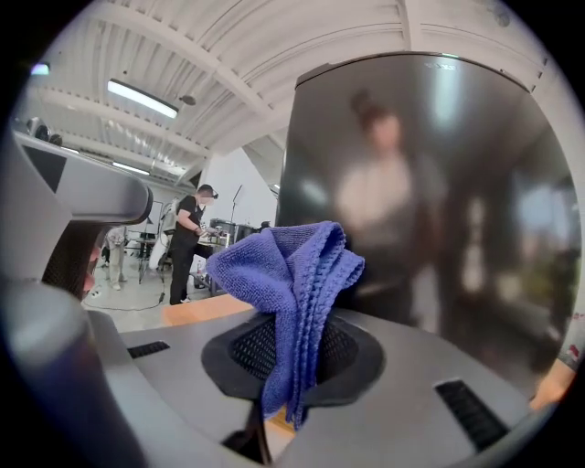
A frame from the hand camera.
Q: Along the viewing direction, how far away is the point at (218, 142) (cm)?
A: About 227.7 cm
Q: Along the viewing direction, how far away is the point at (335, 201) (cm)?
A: About 10.5 cm
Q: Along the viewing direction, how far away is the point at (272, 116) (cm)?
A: About 163.0 cm
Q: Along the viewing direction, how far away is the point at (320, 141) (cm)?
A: About 11.6 cm
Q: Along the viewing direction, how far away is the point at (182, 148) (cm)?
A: About 211.0 cm
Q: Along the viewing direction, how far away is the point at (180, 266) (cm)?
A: About 133.5 cm
